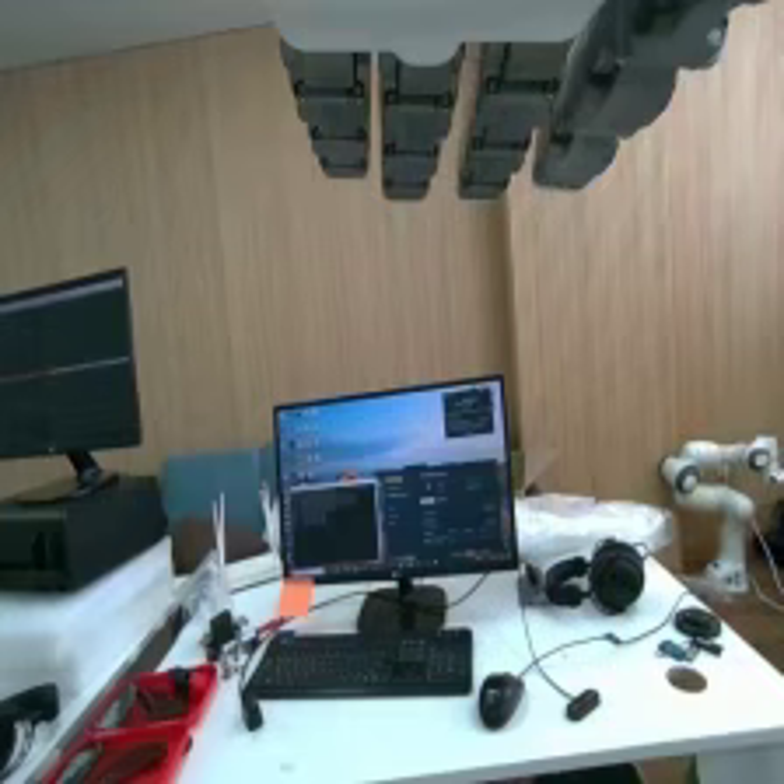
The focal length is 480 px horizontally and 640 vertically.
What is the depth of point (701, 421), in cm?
268.7
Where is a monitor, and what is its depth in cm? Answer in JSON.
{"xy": [400, 484], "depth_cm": 109.9}
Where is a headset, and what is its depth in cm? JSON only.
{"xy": [614, 579], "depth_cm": 102.0}
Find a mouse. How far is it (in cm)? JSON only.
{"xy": [502, 691], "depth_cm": 80.9}
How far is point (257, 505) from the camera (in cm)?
254.3
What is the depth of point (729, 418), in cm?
269.3
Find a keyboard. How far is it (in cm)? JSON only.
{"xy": [292, 666], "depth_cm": 97.3}
